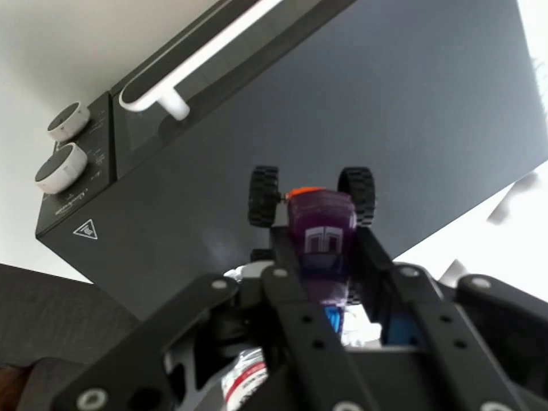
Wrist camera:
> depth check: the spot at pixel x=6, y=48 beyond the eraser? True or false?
no eraser visible
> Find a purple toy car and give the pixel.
x=322, y=229
